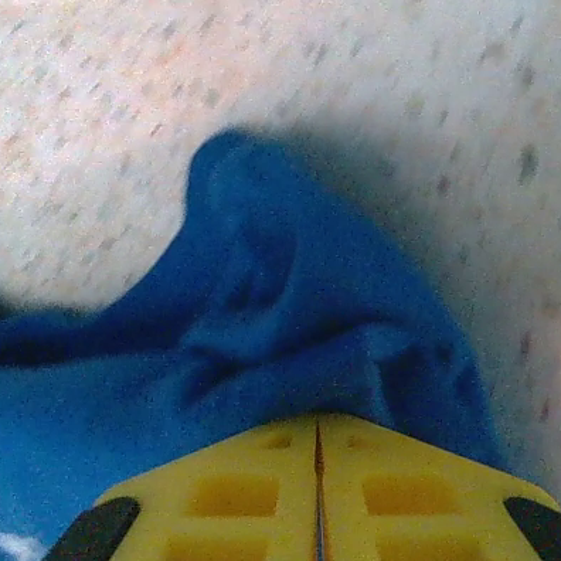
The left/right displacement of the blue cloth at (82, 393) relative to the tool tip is 5.4 centimetres to the left.
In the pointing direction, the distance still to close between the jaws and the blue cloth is 3.1 centimetres.
